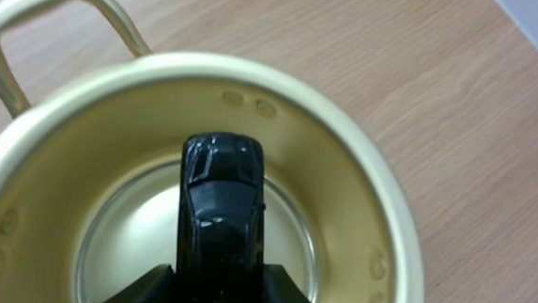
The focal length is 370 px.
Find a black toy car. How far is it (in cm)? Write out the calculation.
Position in the image: (221, 219)
Opposite edges: (177, 238), (263, 241)
Span in pixels = sqrt((263 - 177)**2 + (241 - 238)**2) = 86 px
Real span ~ 2.6 cm
Distance from the camera = focal length * real span / span in pixels = 370 * 2.6 / 86 = 11.2 cm
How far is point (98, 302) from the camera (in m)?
0.18
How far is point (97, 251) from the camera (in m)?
0.18
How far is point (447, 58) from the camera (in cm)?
25.6
